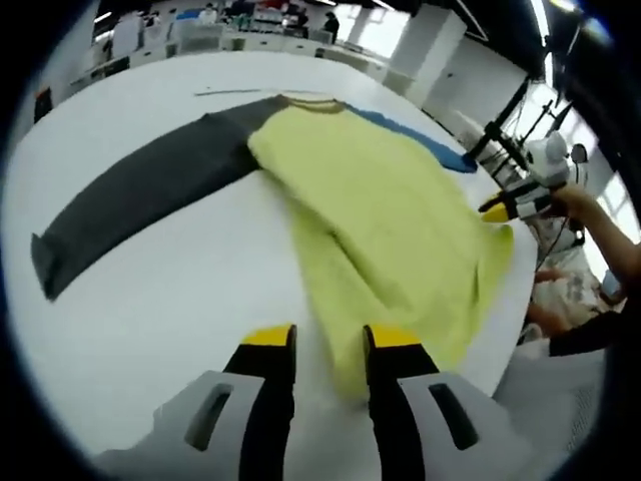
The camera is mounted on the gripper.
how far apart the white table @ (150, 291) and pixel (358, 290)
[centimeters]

About 14.6 centimeters

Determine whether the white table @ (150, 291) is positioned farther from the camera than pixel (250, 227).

No

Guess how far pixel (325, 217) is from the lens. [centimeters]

About 17.6 centimeters

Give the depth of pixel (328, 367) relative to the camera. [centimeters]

About 11.3 centimeters

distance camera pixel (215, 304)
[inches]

About 4.5 inches

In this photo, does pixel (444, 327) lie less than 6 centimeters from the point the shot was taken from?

No

